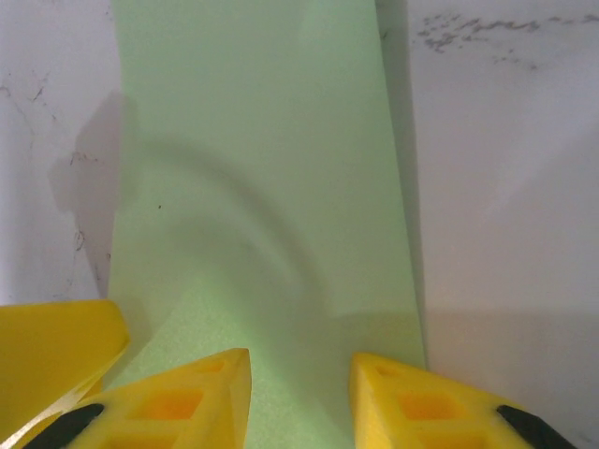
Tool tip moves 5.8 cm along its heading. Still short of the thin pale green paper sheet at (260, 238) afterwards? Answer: No
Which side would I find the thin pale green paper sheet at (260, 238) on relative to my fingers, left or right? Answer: The thin pale green paper sheet at (260, 238)? left.
